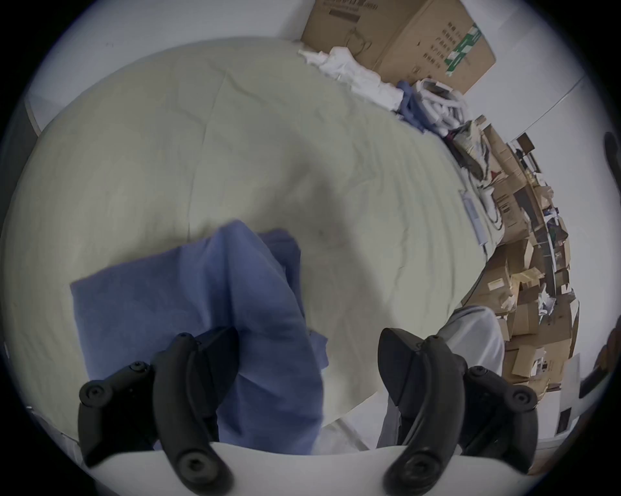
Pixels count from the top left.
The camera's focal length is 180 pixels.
### Depth reading at pixel (367, 264)?
Around 20.0 centimeters.

### Is pixel (175, 316) nearer the camera than pixel (161, 196), or is it the reverse?
Pixel (175, 316).

### How far is pixel (387, 302) from where the picture was taken?
Around 19.4 centimeters.

### From the camera's viewpoint, is pixel (413, 253) closer in than pixel (369, 300)?
Nope.

### Can you tell how far pixel (229, 183) is from the camera?
Around 17.7 centimeters.

### Can you measure pixel (161, 196) to pixel (413, 253)?
Around 31.7 centimeters.

